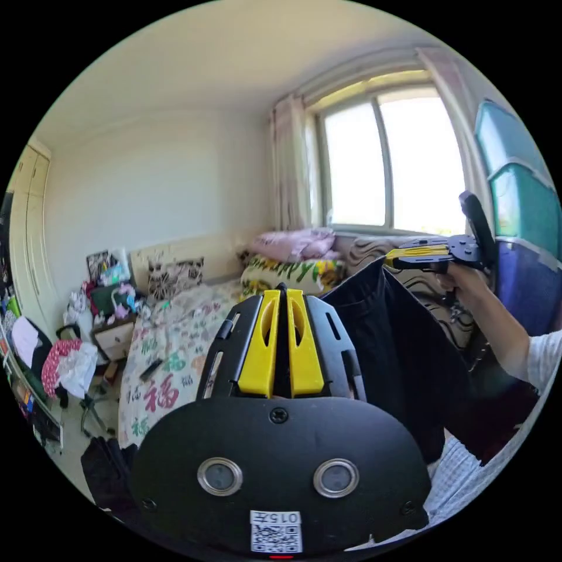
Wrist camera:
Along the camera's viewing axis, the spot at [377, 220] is 1.54 metres out.
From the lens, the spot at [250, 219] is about 2.39 metres away.
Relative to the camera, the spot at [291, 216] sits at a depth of 2.07 metres.
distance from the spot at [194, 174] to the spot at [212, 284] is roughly 1.55 metres
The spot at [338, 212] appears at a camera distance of 1.88 metres.
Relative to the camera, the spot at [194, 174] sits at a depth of 1.72 metres.
